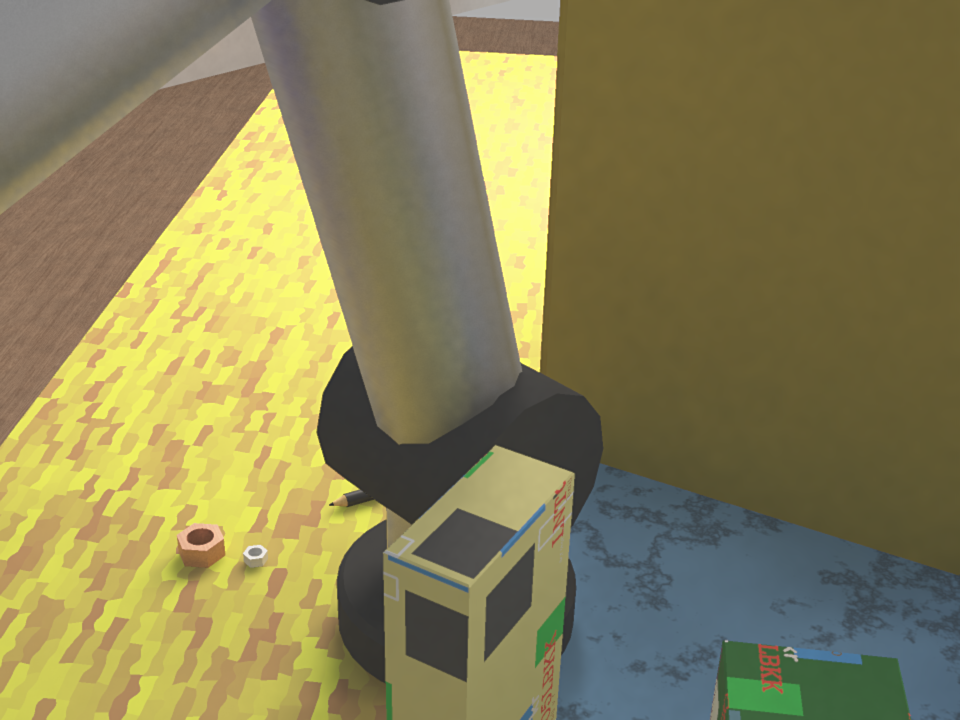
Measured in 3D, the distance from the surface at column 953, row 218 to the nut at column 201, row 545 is 47.4 centimetres.
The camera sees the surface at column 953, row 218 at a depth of 68.9 centimetres.
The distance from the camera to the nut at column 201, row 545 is 77.2 centimetres.
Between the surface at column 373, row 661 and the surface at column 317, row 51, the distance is 34.7 centimetres.
